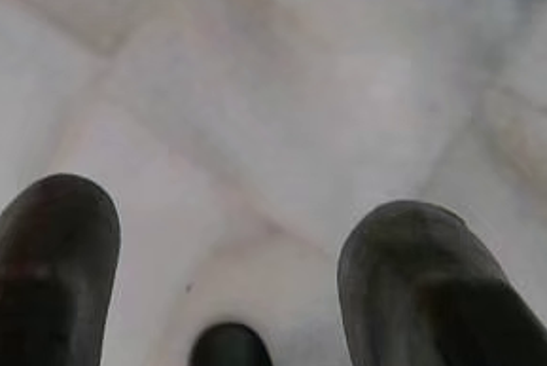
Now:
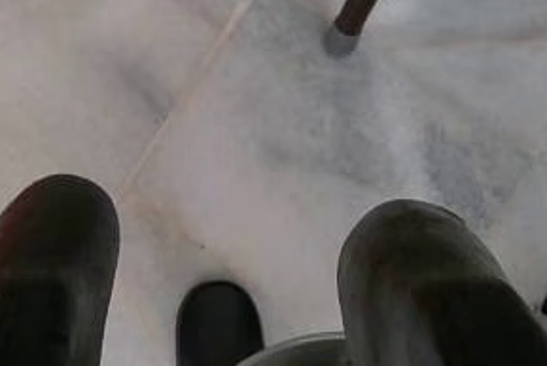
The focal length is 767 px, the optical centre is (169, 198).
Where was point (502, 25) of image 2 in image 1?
out of view
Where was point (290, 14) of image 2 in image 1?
out of view
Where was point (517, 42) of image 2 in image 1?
out of view
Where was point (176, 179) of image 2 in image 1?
out of view
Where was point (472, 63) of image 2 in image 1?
out of view
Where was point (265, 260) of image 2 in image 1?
[333, 18]
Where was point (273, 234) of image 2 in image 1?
out of view
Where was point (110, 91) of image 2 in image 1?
out of view
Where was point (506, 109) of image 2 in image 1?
out of view
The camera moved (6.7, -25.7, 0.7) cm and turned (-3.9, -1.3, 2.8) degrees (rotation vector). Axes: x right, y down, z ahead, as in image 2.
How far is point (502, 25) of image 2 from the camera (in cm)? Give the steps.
Same point in image 1: out of view, so can't triangulate
Estimated depth ≈ 64.4 cm
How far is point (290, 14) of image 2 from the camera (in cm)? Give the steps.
Same point in image 1: out of view, so can't triangulate
Estimated depth ≈ 64.2 cm
